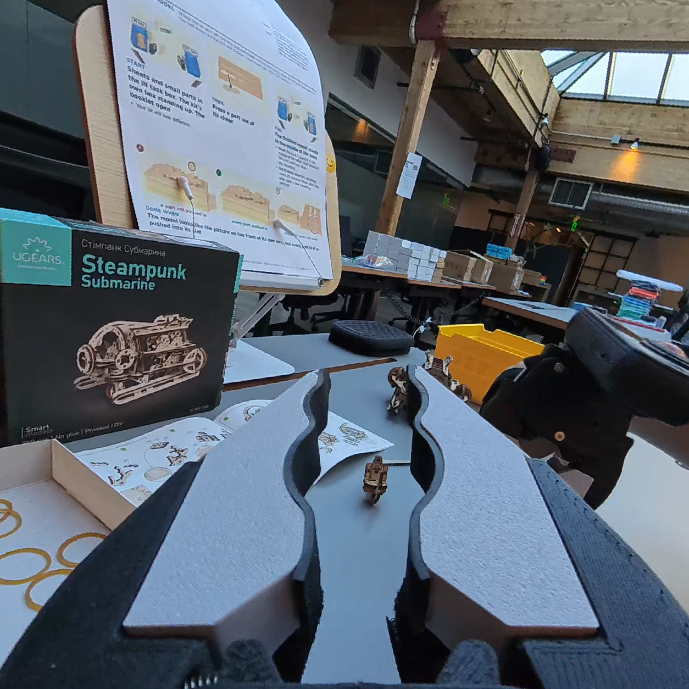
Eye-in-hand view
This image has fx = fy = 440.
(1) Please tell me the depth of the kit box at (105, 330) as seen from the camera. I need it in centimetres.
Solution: 36.7
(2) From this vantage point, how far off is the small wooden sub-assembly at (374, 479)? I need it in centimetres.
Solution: 38.1
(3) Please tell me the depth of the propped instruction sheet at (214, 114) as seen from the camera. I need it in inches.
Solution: 20.6
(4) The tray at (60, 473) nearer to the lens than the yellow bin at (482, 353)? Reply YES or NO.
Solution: YES
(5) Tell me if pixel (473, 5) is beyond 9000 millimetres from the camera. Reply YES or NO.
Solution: NO
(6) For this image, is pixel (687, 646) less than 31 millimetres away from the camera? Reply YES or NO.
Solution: NO
